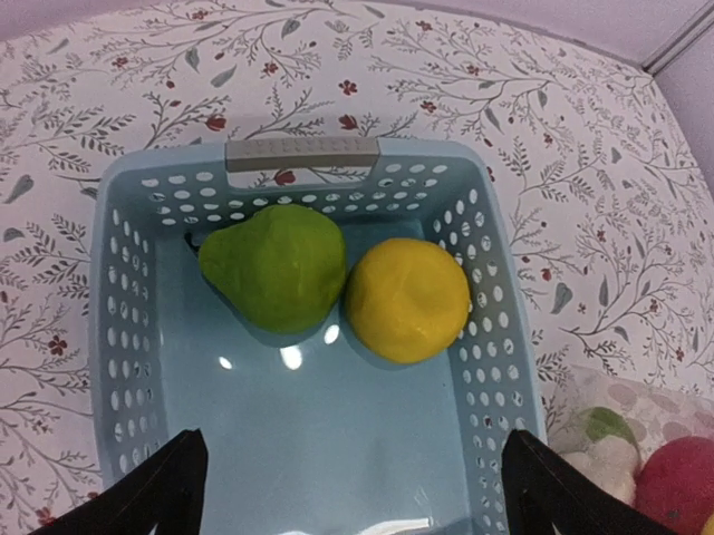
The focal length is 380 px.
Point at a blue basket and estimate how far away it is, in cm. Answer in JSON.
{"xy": [330, 439], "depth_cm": 22.3}
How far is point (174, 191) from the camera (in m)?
0.188
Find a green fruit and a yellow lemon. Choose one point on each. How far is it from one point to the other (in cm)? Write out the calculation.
Green fruit: at (279, 264), depth ≈ 18.3 cm
Yellow lemon: at (407, 289), depth ≈ 20.1 cm
Gap in the image plane ≈ 6.6 cm
Depth gap = 20.1 − 18.3 = 1.8 cm
Straight-line distance = √(gap in the image plane² + depth gap²) = √(6.6² + 1.8²) = 6.8 cm
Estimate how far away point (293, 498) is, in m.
0.207
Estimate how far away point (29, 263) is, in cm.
20.8
